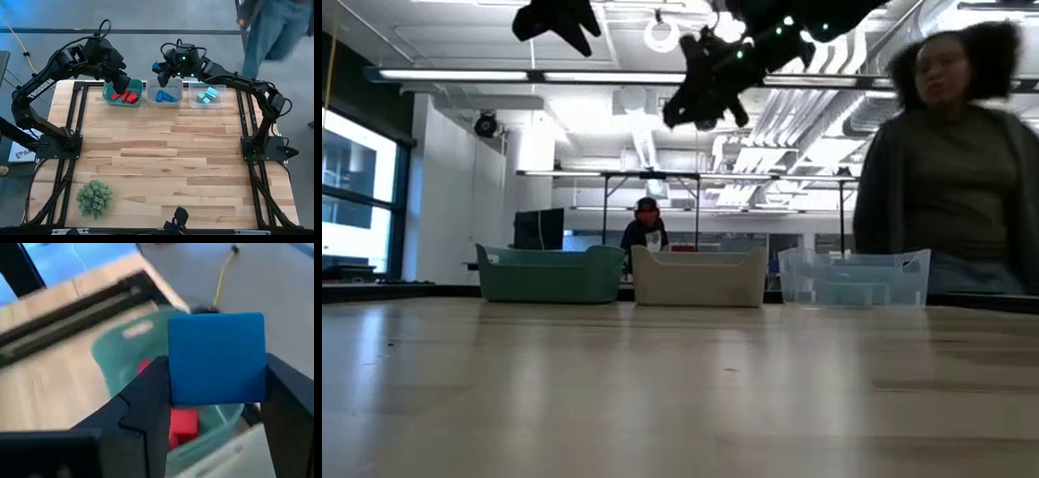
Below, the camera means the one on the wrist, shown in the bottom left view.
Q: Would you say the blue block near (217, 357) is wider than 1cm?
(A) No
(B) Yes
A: (B) Yes
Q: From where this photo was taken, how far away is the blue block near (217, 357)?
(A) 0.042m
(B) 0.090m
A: (B) 0.090m
